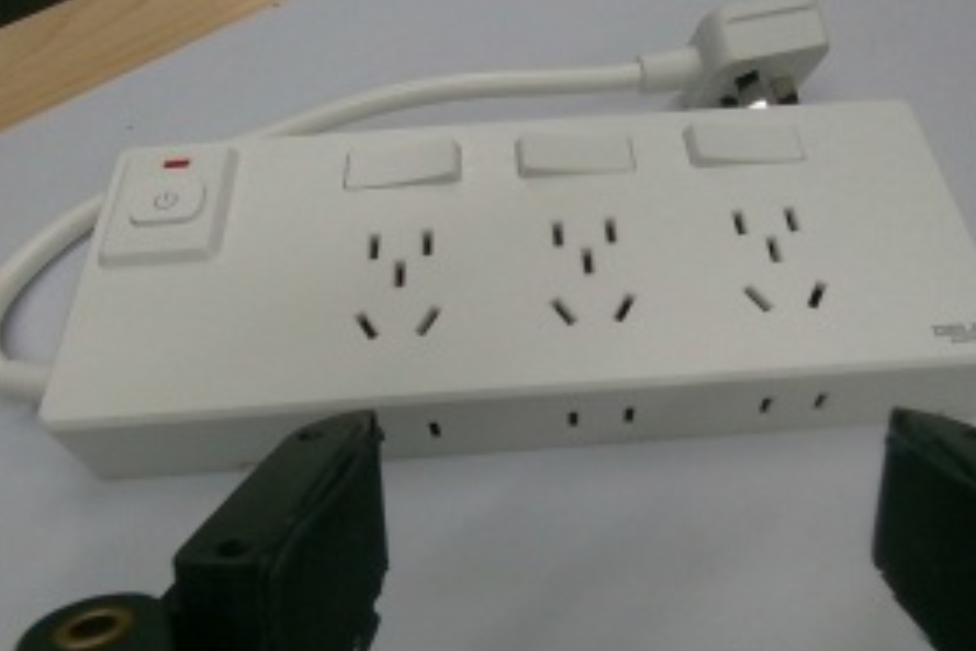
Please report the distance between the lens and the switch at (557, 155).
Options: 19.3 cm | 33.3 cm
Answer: 19.3 cm
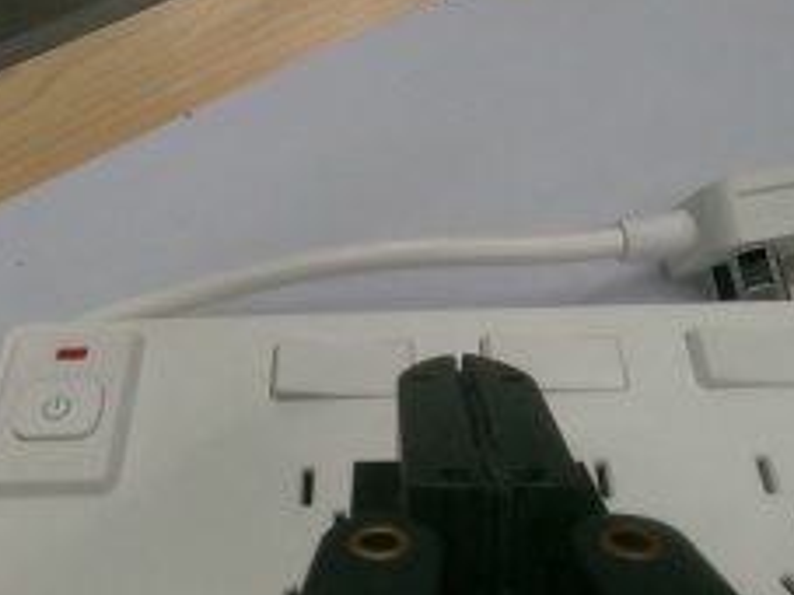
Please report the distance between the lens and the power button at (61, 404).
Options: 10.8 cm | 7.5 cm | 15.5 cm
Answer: 15.5 cm
